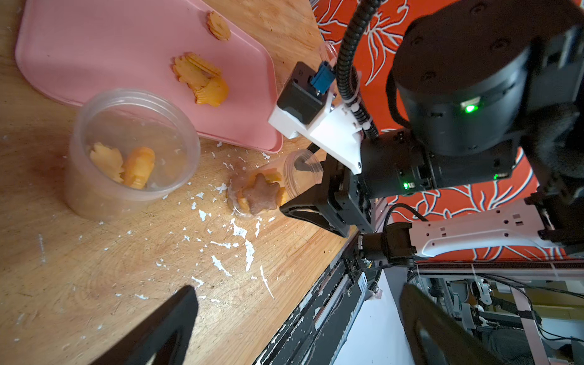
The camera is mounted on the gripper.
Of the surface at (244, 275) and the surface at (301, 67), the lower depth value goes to the surface at (301, 67).
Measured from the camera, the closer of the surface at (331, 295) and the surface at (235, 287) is the surface at (235, 287).
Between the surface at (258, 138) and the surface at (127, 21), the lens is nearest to the surface at (127, 21).
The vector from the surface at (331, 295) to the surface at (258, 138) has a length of thirty-two centimetres.
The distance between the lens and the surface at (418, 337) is eight centimetres.
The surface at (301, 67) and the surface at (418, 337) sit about seventeen centimetres from each other.
